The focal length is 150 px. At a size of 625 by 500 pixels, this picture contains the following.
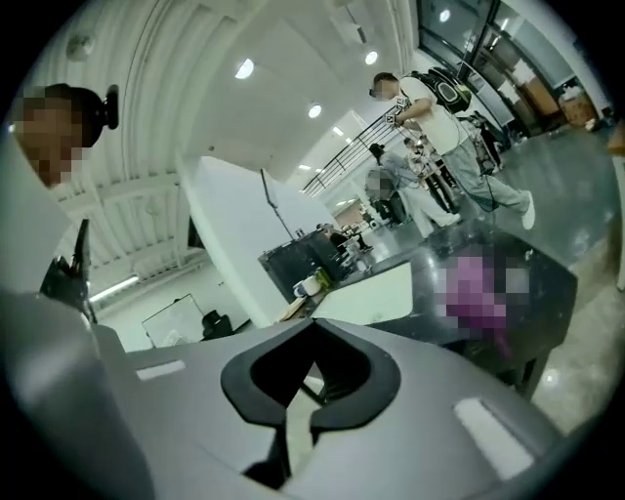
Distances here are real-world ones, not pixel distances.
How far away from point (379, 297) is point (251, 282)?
3.386 feet

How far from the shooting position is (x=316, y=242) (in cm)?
234.0

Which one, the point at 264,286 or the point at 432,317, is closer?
the point at 432,317

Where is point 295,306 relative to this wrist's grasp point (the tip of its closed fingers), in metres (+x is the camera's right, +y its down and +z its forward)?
(-0.094, 0.255, 0.648)

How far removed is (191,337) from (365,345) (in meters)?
3.584

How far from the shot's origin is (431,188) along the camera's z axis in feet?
6.039

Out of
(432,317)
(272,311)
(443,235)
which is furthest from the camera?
(272,311)

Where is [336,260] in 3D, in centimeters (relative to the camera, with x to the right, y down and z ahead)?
(36.1, 19.8, 241.7)

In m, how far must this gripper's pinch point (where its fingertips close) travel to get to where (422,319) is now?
0.250

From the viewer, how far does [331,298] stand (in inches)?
26.11

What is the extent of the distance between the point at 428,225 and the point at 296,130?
5.403 m

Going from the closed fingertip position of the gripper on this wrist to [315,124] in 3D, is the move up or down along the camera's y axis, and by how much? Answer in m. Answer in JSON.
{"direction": "up", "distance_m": 4.732}

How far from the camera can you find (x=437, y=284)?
0.271 metres

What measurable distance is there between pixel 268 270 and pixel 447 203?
9.537 ft

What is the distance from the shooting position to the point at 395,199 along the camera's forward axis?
1.930 metres

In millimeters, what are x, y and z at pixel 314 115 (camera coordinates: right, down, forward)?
(15, -4744, 4266)

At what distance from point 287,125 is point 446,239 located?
5.925m

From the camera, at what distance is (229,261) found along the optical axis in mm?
1103

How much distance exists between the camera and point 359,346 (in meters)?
0.065

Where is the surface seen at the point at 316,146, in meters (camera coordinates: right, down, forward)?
(0.099, -4.250, 5.520)

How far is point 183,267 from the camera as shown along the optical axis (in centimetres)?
313.2

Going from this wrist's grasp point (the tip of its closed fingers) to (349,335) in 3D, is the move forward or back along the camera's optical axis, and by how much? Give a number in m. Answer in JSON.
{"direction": "back", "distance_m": 0.030}

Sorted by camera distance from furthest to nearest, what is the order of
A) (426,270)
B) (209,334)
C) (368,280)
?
(209,334)
(368,280)
(426,270)

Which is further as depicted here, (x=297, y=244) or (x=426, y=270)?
(x=297, y=244)

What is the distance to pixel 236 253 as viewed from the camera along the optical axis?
118.0 centimetres

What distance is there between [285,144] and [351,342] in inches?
256.92
